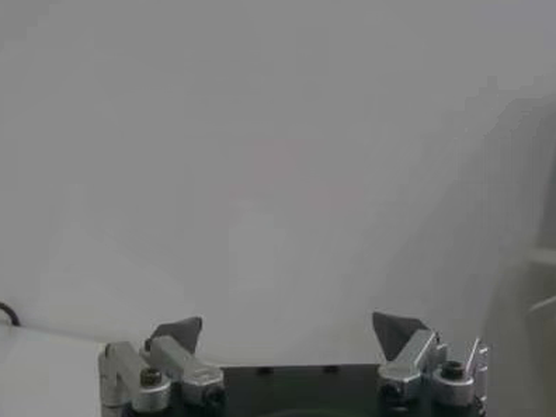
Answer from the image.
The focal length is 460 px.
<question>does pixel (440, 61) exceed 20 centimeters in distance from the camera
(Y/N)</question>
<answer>Y</answer>
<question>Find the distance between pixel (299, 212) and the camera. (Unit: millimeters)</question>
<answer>Pixel (299, 212) sits about 569 millimeters away.</answer>
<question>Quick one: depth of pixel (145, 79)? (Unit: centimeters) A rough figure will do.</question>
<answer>Looks like 55 centimeters.</answer>
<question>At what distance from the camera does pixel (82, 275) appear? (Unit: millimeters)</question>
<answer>The camera is 542 millimeters from pixel (82, 275).</answer>
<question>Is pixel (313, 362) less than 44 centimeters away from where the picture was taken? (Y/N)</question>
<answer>N</answer>
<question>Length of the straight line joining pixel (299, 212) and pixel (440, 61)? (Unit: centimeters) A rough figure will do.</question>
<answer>They're about 26 centimeters apart.</answer>
